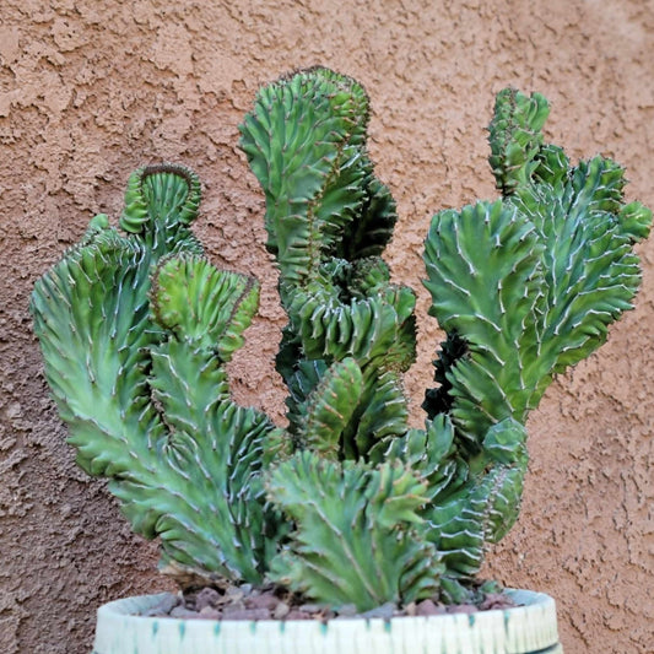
[request] I'm curious how long the ceramic planter at (333, 634) is. (Unit: m)
[reply] 0.233 m
[request] Planning a pinch grasp: is the crested euphorbia plant at (336, 352) narrower than the 0.2 m finger gap? Write 1 for yes and 0 for no.
[reply] 0
[request] Tell me which of the crested euphorbia plant at (336, 352) and the ceramic planter at (333, 634) sits nearer to the lens.
[reply] The ceramic planter
[request] Say how far the crested euphorbia plant at (336, 352) is from the ceramic planter at (333, 634). (Unit: m)
[reply] 0.185 m
